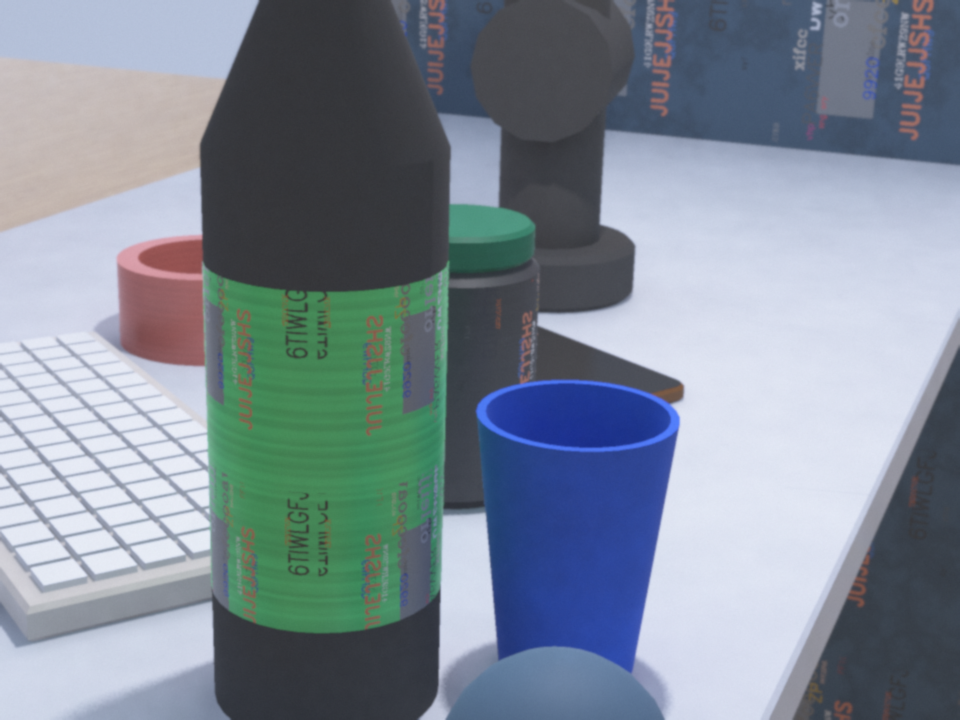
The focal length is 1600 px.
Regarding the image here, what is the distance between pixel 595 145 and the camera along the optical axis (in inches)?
38.14

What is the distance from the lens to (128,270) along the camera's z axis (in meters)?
0.86

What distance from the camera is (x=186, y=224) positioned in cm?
115.6

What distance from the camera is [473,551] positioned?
0.65 meters

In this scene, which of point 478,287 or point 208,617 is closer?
point 208,617

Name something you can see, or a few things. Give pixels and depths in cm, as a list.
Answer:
- cup (573,512): 51.2 cm

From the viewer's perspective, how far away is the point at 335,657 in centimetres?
49.9

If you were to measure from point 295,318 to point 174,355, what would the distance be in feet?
1.34

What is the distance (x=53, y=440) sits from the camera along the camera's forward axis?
70.4cm

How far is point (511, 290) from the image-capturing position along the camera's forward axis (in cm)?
65.8

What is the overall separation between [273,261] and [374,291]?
3.0 cm

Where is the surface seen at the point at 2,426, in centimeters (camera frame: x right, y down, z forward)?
(-21.5, 3.0, 71.9)

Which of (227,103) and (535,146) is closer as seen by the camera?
(227,103)

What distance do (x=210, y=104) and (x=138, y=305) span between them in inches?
177.64

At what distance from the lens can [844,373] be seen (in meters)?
0.88

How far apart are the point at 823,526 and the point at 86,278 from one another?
0.53 m

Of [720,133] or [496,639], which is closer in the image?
[496,639]

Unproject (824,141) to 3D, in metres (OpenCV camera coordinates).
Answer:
(0.321, -0.203, 1.488)
